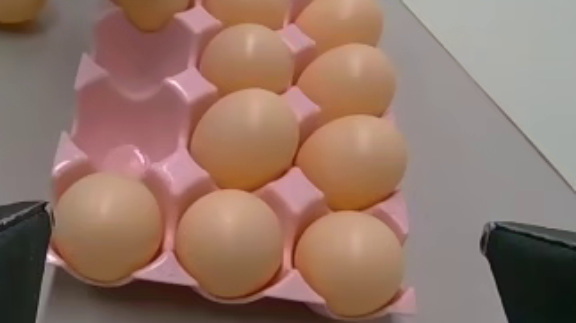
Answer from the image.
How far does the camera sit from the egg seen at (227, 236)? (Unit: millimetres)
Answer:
About 231 mm.
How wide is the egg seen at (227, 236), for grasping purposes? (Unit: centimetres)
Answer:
About 3.6 cm.
